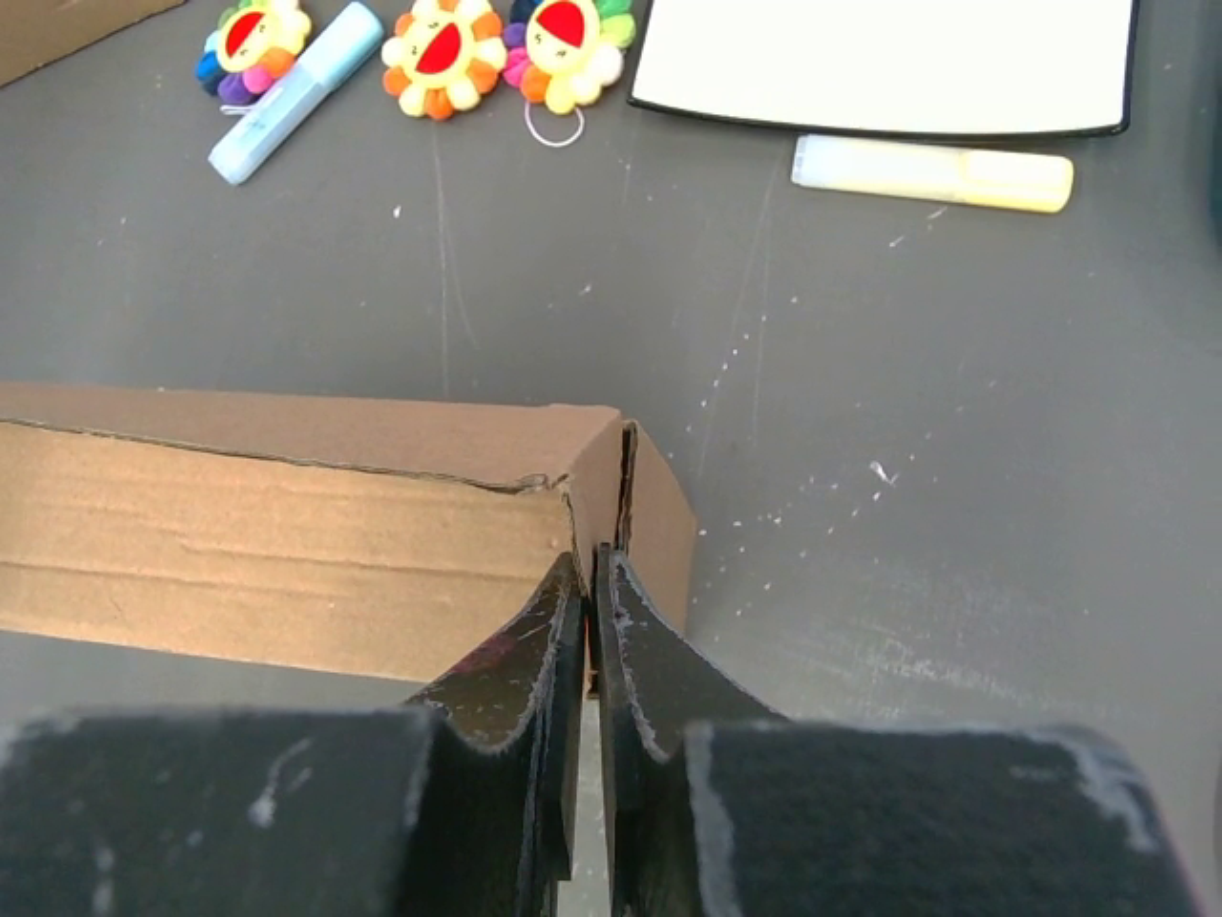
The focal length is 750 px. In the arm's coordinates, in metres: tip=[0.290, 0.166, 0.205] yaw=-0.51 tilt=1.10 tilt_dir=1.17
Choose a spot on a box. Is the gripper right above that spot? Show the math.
Box: pixel (289, 537)
Where the gripper would land: (680, 599)
Gap right in the image ≈ -0.072 m
Gap up in the image ≈ 0.008 m
Image right, in the arm's axes = (cos(yaw), sin(yaw)) = (cos(-0.51), sin(-0.51)) = (0.873, -0.488)
Image up, in the arm's axes = (-sin(yaw), cos(yaw)) = (0.488, 0.873)
Move = gap right × image right + gap up × image up = -0.072 × (0.873, -0.488) + 0.008 × (0.488, 0.873) = (-0.059, 0.042) m
New position = tip + move = (0.290, 0.166) + (-0.059, 0.042) = (0.231, 0.208) m
Length of the move = √((-0.059)² + 0.042²) = 0.072 m
Lined up (within 0.02 m)? 0.072 ≥ 0.02, so no
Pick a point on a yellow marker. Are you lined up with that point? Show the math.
Yellow marker: pixel (934, 172)
Where the gripper would land: (680, 599)
Gap right in the image ≈ 0.117 m
Gap up in the image ≈ 0.184 m
Image right, in the arm's axes = (cos(yaw), sin(yaw)) = (cos(-0.51), sin(-0.51)) = (0.873, -0.488)
Image up, in the arm's axes = (-sin(yaw), cos(yaw)) = (0.488, 0.873)
Move = gap right × image right + gap up × image up = 0.117 × (0.873, -0.488) + 0.184 × (0.488, 0.873) = (0.192, 0.104) m
New position = tip + move = (0.290, 0.166) + (0.192, 0.104) = (0.482, 0.270) m
Length of the move = √(0.192² + 0.104²) = 0.218 m
Lined up (within 0.02 m)? 0.218 ≥ 0.02, so no
